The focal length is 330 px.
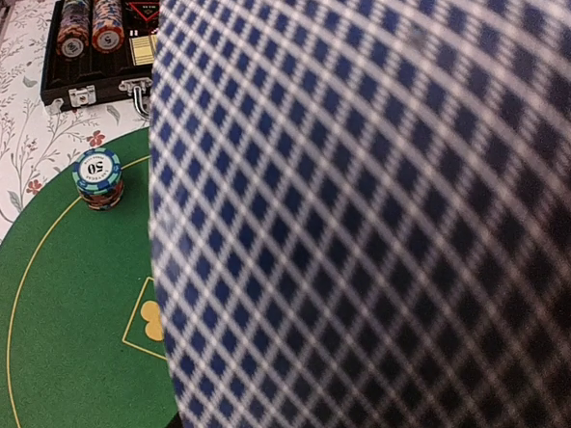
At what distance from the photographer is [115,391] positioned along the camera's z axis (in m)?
0.19

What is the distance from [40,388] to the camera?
17.1 centimetres

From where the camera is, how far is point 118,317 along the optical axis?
21.8 cm

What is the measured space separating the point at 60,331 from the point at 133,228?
0.10 metres

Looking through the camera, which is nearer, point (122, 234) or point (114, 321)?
point (114, 321)

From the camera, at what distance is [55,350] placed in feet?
0.62

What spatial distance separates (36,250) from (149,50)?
9.55 inches

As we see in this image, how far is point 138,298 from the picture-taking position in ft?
0.75

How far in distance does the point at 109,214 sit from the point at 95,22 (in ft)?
0.80

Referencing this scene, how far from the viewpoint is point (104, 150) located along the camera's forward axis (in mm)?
234

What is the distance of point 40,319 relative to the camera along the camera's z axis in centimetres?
19.4

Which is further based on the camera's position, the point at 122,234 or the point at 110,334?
the point at 122,234

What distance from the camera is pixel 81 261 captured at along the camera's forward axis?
0.740ft

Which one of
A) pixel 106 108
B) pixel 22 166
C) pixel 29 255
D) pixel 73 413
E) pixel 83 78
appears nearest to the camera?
pixel 73 413

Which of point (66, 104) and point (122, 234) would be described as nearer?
point (122, 234)

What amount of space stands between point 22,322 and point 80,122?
0.649ft

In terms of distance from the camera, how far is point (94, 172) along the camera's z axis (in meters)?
0.22

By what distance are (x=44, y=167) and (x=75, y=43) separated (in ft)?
0.51

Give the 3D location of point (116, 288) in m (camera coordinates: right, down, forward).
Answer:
(-0.131, 0.057, 0.227)

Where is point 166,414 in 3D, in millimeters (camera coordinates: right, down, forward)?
(-87, 144, 197)

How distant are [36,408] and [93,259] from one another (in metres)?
0.13

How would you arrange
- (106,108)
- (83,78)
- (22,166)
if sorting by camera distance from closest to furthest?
(22,166)
(83,78)
(106,108)

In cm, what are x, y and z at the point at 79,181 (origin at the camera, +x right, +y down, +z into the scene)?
(-15.7, -2.5, 21.6)
